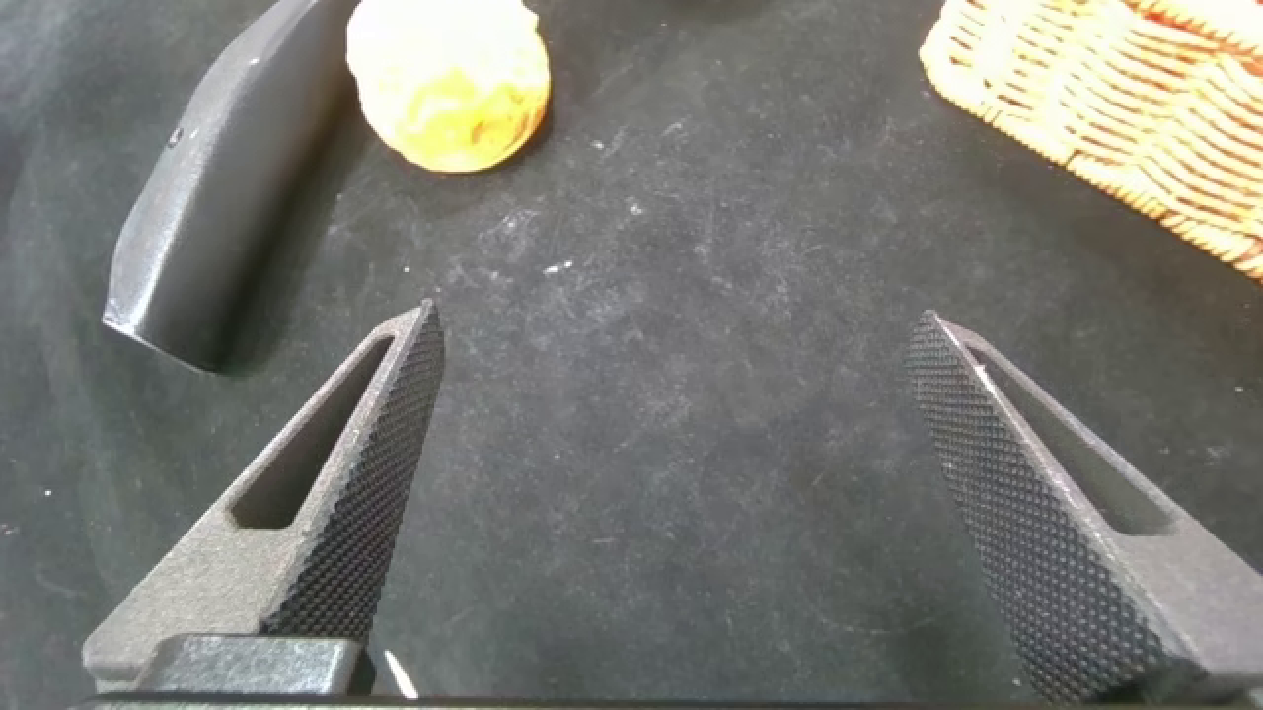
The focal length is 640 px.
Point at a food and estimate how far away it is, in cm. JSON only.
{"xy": [445, 56], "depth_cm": 22.9}
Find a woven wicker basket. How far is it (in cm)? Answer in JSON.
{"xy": [1115, 79], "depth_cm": 17.7}
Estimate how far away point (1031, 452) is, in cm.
8.7
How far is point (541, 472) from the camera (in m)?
0.214
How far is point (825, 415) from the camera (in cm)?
19.9
